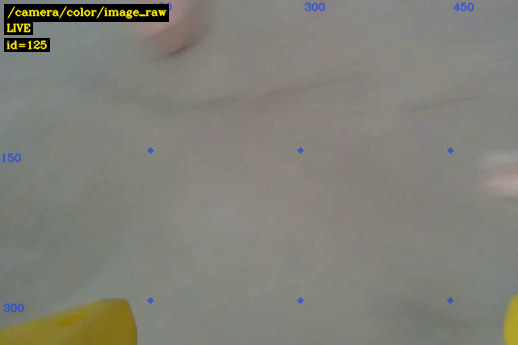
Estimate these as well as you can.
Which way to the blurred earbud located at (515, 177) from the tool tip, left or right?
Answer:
The answer is right.
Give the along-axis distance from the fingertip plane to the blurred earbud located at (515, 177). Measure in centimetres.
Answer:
Approx. 9.6 cm.
